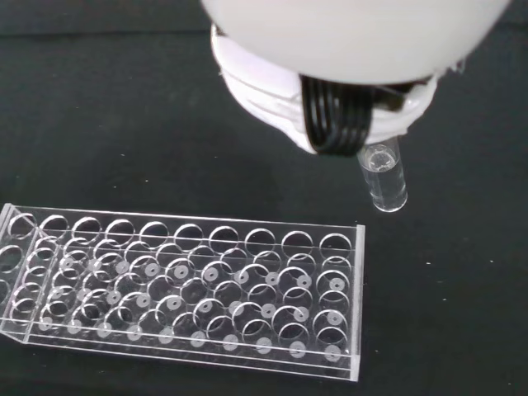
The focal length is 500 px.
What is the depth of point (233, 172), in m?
0.436
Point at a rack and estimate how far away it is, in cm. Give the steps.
Position in the image: (186, 292)
Endpoints: (176, 360), (184, 216)
Span in the image = √((184 − 176)² + (360 − 216)²) = 144 px
Physical span ≈ 11.4 cm
Distance = focal length × physical span / span in the image = 500 × 11.4 / 144 = 39.6 cm
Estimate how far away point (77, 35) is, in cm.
54.6
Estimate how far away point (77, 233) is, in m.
0.419
